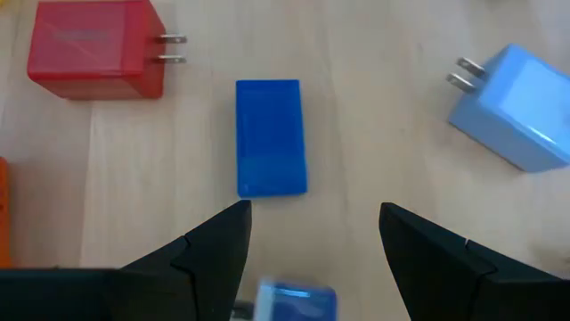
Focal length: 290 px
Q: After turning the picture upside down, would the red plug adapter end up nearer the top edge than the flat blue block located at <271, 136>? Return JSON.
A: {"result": "no"}
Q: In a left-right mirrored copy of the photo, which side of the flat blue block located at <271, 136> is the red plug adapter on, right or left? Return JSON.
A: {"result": "right"}
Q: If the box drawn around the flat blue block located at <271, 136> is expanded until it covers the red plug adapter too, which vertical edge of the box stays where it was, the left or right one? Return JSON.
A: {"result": "right"}
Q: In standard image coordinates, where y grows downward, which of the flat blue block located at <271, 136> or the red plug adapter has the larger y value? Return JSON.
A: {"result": "the flat blue block"}
